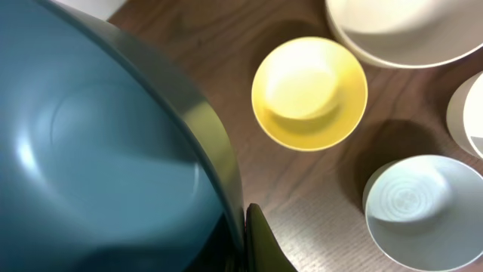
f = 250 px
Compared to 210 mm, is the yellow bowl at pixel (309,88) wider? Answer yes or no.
no
